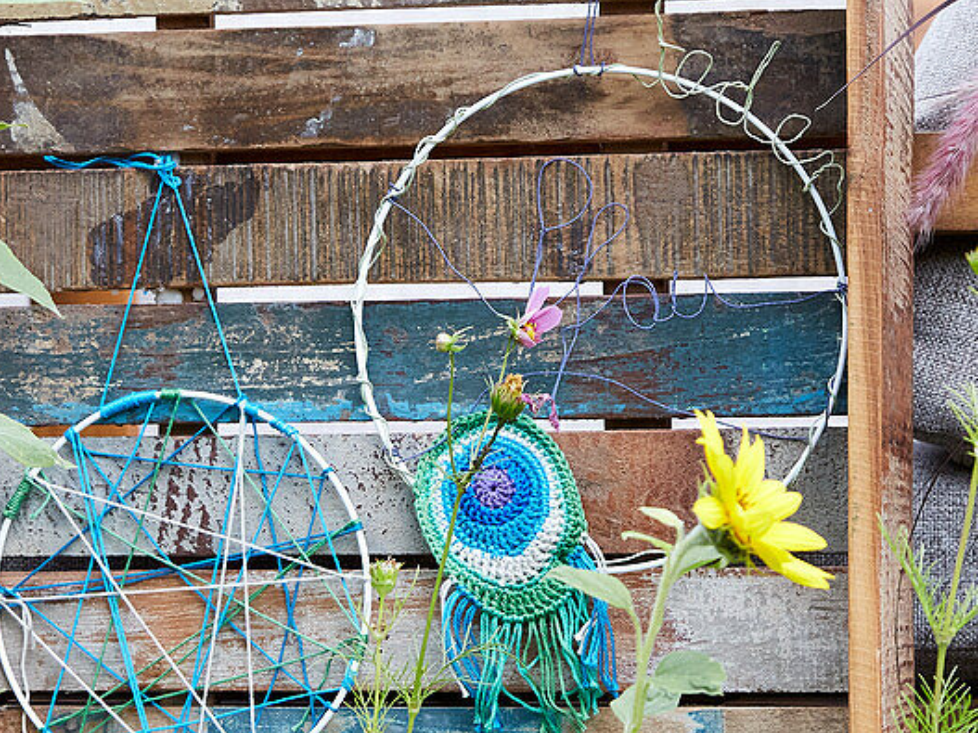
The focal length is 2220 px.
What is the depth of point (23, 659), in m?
1.455
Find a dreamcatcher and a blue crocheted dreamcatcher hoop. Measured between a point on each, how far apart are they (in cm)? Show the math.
Dreamcatcher: at (184, 707), depth ≈ 143.8 cm
Blue crocheted dreamcatcher hoop: at (529, 462), depth ≈ 140.7 cm
Difference across the image ≈ 27.1 cm
Depth difference = 143.8 - 140.7 = 3.1 cm
Distance = √(difference across the image² + depth difference²) = √(27.1² + 3.1²) = 27.3 cm
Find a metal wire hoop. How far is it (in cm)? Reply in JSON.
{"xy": [656, 82], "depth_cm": 141.2}
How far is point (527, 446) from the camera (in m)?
1.409
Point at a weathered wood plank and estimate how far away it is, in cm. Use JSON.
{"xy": [398, 359], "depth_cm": 143.1}
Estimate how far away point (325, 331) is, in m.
1.432
